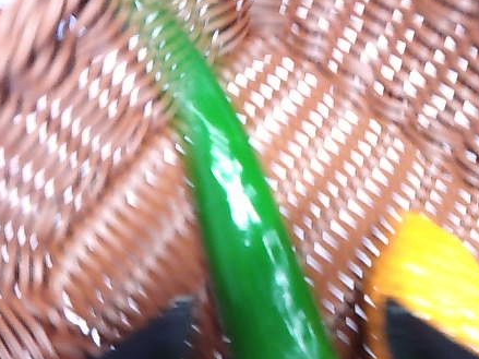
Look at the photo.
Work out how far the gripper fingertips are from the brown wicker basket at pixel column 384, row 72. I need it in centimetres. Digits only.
13.2
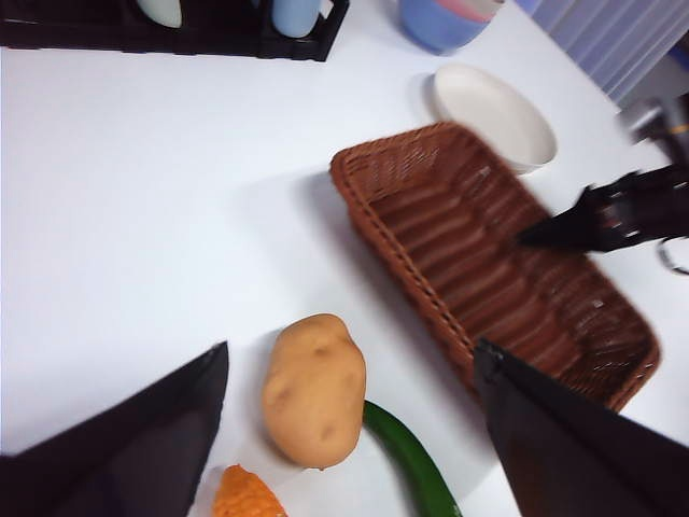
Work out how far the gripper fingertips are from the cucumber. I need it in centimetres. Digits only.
23.4
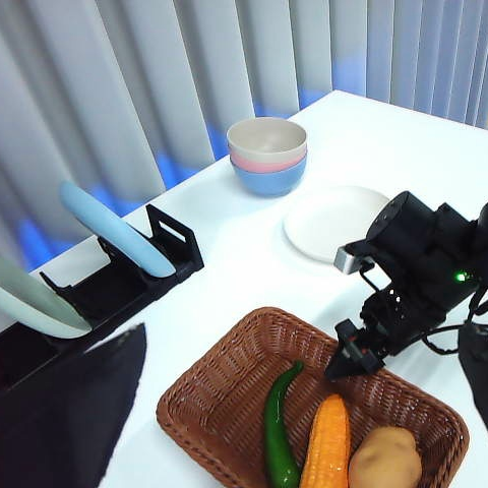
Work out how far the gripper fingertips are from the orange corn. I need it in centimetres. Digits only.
38.4
